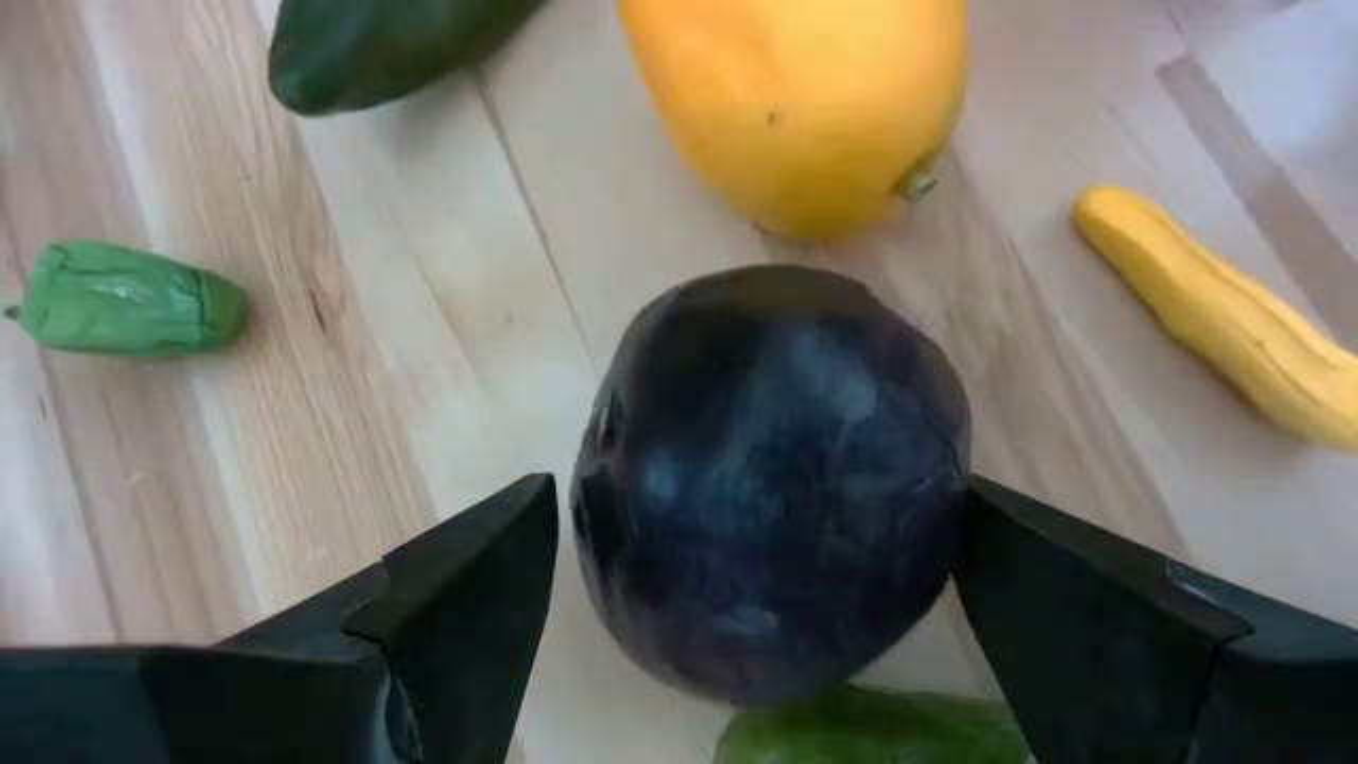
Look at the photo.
Edge to edge, the small green chili spans 0.022 meters.
Of the small green chili and the yellow lemon, nearest the camera position is the yellow lemon.
Measured in 3D, the distance from the small green chili at (128, 300) to the purple round at (769, 506) is 0.142 meters.
The distance from the camera to the small yellow pepper is 0.123 meters.
Between the purple round and the cucumber, the one closer to the camera is the purple round.
